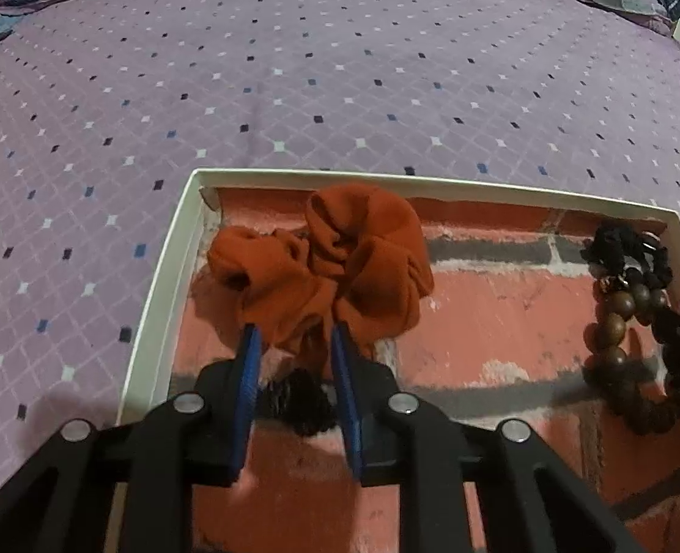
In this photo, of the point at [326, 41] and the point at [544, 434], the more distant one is the point at [326, 41].
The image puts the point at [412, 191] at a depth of eighteen centimetres.
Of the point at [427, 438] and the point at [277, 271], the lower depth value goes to the point at [427, 438].
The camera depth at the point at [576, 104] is thirty centimetres.
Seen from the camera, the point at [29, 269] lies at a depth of seventeen centimetres.
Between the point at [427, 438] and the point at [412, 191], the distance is fourteen centimetres.
